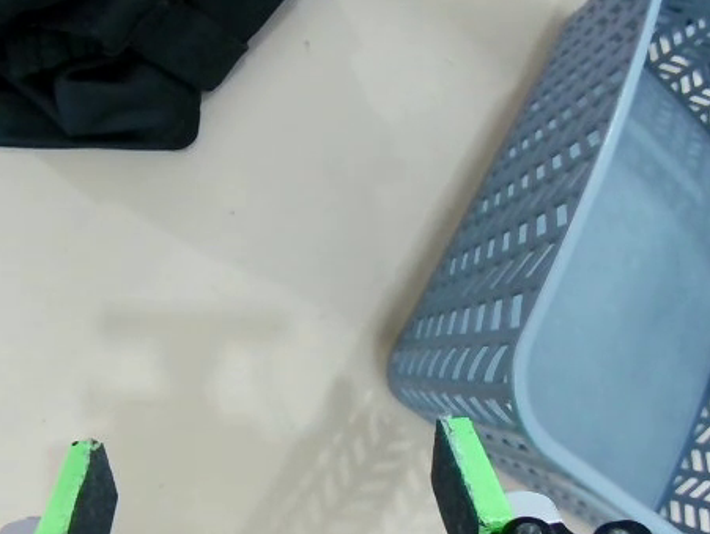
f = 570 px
Depth-wise, of point 436,229 and point 85,454, the nearer is point 85,454.
Point 591,196 appears at a camera distance of 15 cm.
In this photo, of point 444,185 and point 188,237, the more distant one is point 444,185.
Point 416,326 and point 591,196 sit about 12 cm from each other.
The camera depth at point 416,326 is 25 cm.
The camera sees point 241,347 at a depth of 24 cm.
